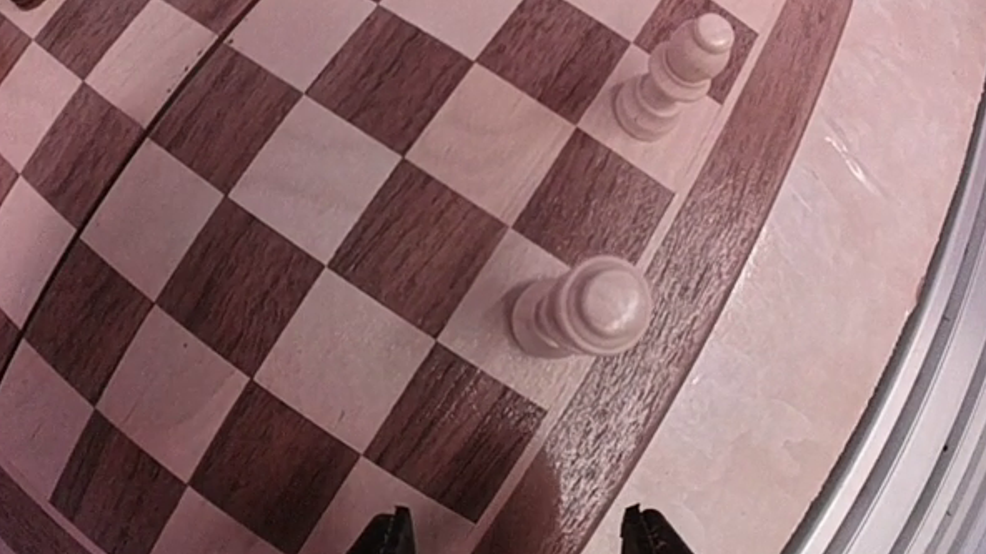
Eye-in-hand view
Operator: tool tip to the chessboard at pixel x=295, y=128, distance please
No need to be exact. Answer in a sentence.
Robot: The gap from the gripper tips to the chessboard is around 101 millimetres.
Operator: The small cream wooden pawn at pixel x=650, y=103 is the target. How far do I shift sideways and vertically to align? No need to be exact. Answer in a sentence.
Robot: The in-plane displacement between the gripper axis and the small cream wooden pawn at pixel x=650, y=103 amounts to 32 millimetres to the right and 59 millimetres up.
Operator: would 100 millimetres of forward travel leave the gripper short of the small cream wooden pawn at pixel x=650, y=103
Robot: no
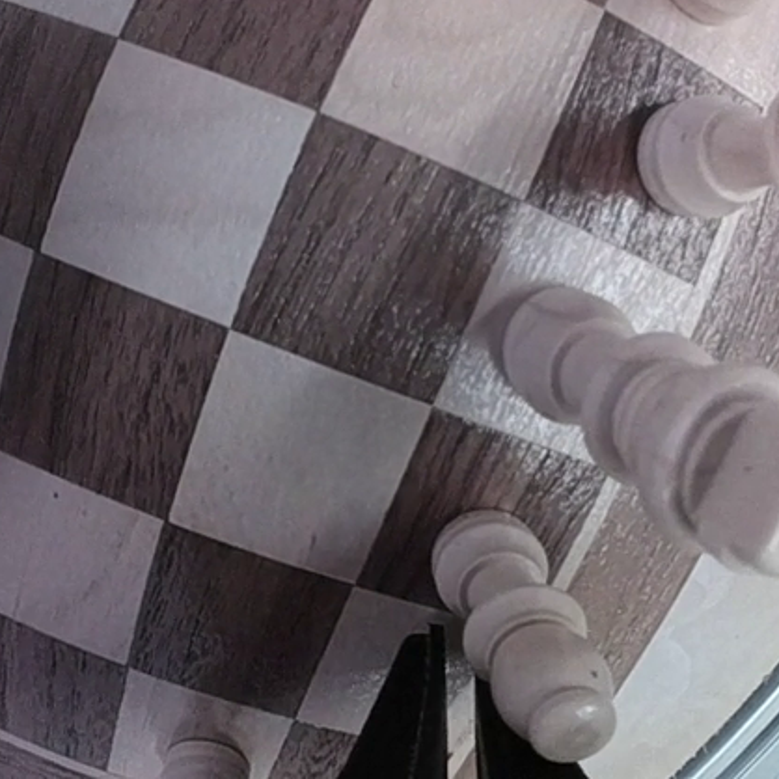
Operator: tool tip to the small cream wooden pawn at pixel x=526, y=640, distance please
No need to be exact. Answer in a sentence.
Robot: The gap from the gripper tips to the small cream wooden pawn at pixel x=526, y=640 is around 31 millimetres.
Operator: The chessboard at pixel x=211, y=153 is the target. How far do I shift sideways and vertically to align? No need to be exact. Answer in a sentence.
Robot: The in-plane displacement between the gripper axis and the chessboard amounts to 32 millimetres to the left and 73 millimetres up.
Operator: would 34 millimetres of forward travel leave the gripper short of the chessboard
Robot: no
